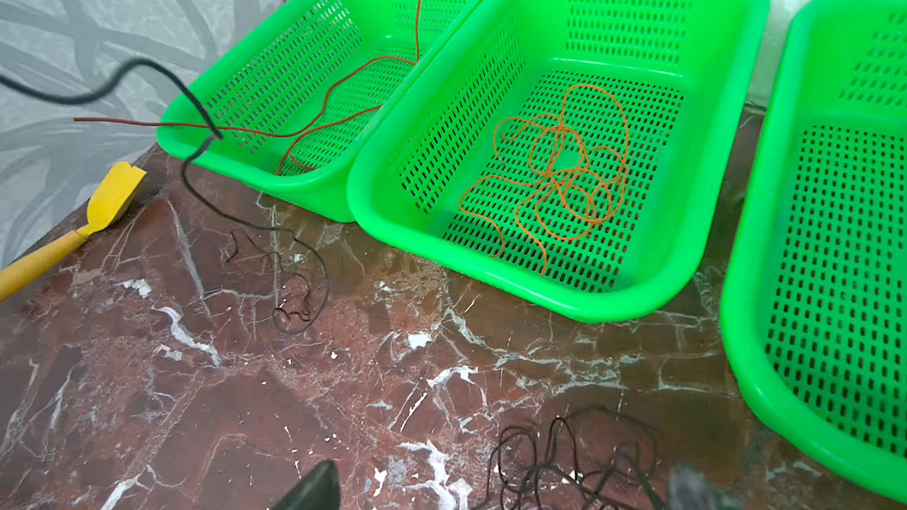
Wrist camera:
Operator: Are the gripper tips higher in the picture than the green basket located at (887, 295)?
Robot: No.
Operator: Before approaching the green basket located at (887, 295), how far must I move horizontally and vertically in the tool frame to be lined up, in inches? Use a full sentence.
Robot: It's 11.4 inches right and 2.3 inches down in the gripper's frame.
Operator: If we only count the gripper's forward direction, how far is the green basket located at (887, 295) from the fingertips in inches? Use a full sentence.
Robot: The along-axis distance from the fingertips to the green basket located at (887, 295) works out to 6.8 inches.
